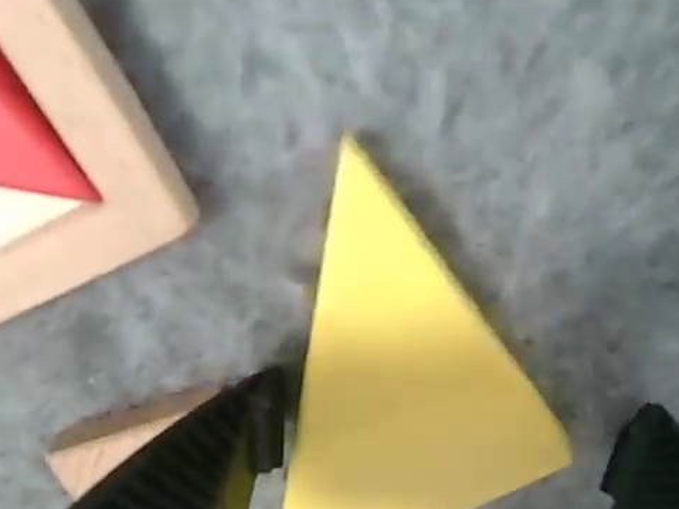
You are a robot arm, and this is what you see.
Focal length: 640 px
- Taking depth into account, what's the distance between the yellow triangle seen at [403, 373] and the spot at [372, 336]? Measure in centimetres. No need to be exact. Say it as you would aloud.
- One centimetre
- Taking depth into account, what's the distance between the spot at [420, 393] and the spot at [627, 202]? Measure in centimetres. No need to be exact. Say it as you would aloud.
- Four centimetres
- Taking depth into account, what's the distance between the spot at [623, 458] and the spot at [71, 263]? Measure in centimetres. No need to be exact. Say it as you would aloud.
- Nine centimetres
